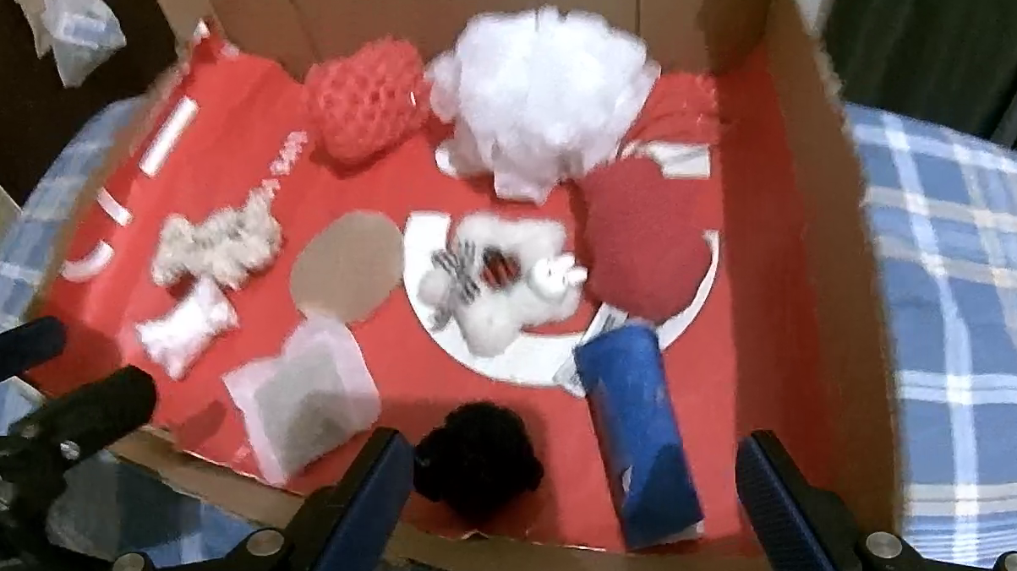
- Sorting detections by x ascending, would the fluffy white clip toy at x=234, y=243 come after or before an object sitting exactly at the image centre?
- Before.
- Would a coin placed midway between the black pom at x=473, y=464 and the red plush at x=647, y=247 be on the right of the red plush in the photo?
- No.
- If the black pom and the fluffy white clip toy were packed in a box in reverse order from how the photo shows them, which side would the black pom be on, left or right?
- Left.
